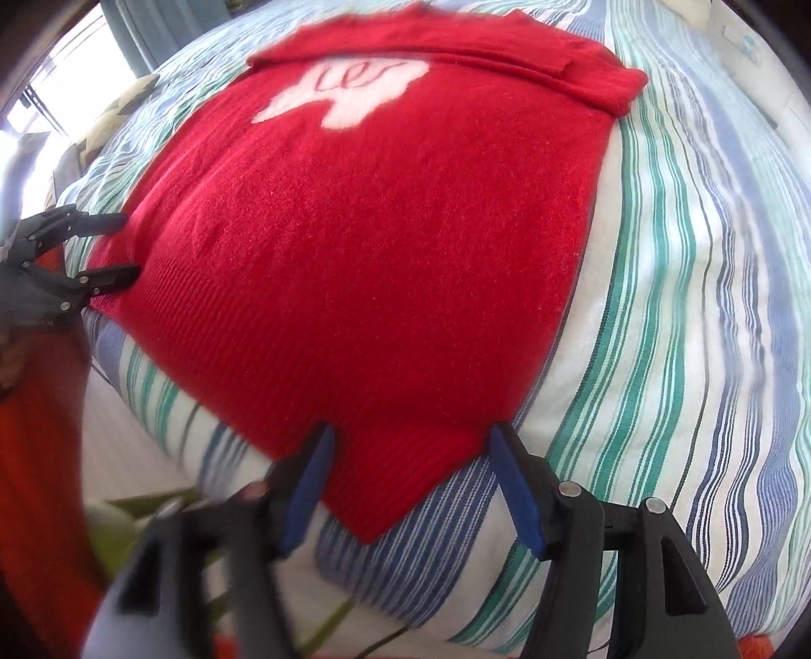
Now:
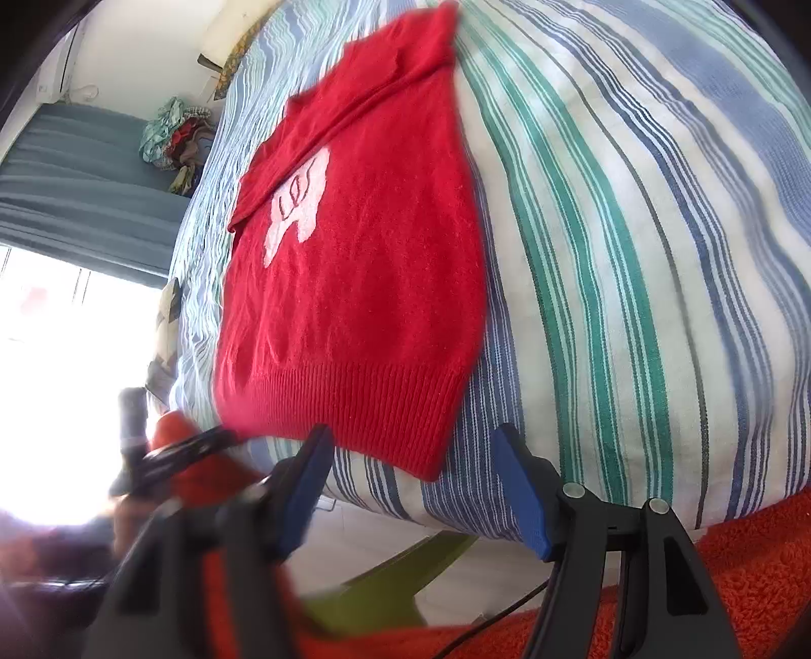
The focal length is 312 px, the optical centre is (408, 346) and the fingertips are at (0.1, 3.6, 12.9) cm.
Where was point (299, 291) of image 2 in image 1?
[278, 178]
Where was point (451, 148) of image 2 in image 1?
[583, 197]
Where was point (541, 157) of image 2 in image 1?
[652, 287]
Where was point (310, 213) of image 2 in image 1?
[359, 106]
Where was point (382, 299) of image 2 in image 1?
[399, 294]
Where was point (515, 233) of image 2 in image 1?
[588, 345]
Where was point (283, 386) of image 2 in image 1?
[186, 294]
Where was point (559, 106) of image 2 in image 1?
[691, 257]
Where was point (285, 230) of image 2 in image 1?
[309, 101]
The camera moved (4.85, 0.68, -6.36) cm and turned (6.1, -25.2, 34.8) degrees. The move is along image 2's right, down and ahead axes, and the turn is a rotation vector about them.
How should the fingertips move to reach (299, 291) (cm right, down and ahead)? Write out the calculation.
Same point in image 1: (278, 178)
Lens distortion: too large to triangulate
Depth: about 22.8 cm
Right of the camera: about -8.5 cm
Down from the camera: about -4.3 cm
From the fingertips = (right, down, depth) - fingertips = (-8.5, -4.3, 22.8) - (0.1, 3.6, 12.9) = (-8.6, -7.9, 9.9) cm
Between the fingers? no
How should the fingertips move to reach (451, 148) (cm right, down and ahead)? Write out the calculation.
Same point in image 1: (583, 197)
Lens distortion: significant, but it mostly cancels in the depth
With the camera's turn undone = (583, 197) rotated by (-6.1, 25.2, -34.8) degrees = (636, 57)
Disparity in x = 636 - 451 = 185 px
Pixels from centre = 636 - 408 = 228 px
Depth = (focal length * move right - pixels from centre * move ahead) / disparity = (312 * 4.85 - 228 * (-6.36)) / 185 = (1513.2 - (-1450.08)) / 185 = 2963.28 / 185 = 16.0 cm
Right of the camera: about 2.6 cm
Down from the camera: about -12.0 cm
From the fingertips = (right, down, depth) - fingertips = (2.6, -12.0, 16.0) - (0.1, 3.6, 12.9) = (2.5, -15.6, 3.1) cm
Between the fingers? no
